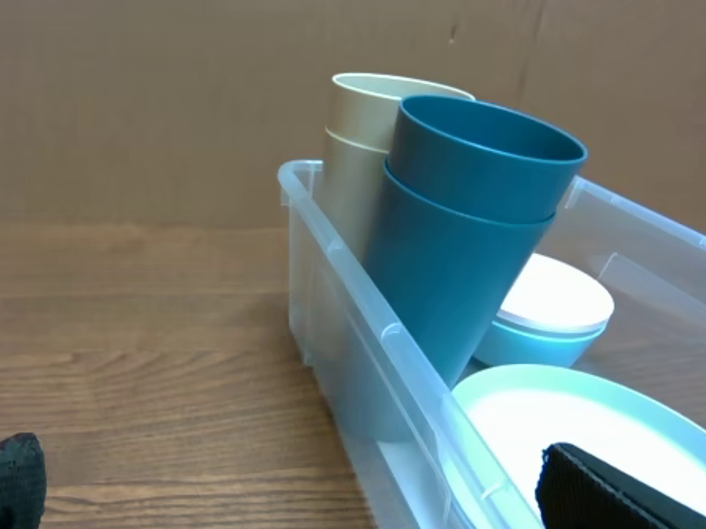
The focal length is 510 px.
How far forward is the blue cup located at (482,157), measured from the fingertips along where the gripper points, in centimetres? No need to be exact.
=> 14 centimetres.
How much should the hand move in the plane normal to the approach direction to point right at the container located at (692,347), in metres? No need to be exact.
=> Right 0.28 metres, down 0.12 metres.
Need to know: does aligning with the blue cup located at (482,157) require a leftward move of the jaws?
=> Nope.
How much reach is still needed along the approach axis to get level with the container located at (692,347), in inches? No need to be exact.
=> 9 inches.
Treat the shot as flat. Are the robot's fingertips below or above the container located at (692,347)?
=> Below.
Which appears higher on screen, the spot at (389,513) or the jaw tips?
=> The jaw tips.
